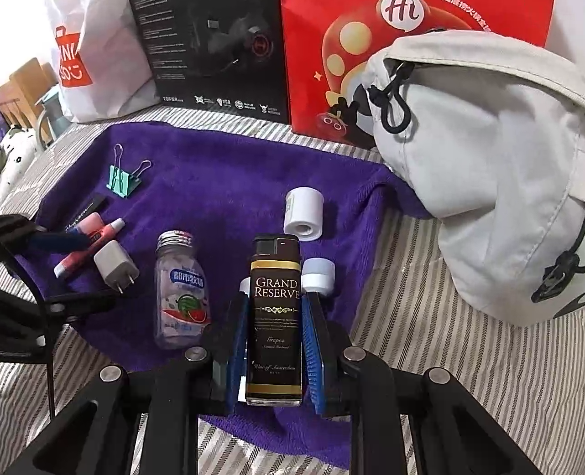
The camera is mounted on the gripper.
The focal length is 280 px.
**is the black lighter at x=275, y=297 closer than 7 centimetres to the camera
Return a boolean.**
False

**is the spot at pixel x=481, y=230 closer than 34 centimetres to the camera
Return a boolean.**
True

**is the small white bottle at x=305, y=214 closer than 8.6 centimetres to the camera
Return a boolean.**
False

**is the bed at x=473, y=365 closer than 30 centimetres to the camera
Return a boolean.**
True

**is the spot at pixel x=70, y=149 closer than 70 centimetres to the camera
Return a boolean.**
True

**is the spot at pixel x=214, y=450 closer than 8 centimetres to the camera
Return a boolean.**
False

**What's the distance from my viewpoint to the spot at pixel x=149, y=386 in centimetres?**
6.5 centimetres.

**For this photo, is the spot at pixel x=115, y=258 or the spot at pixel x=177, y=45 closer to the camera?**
The spot at pixel x=115, y=258.

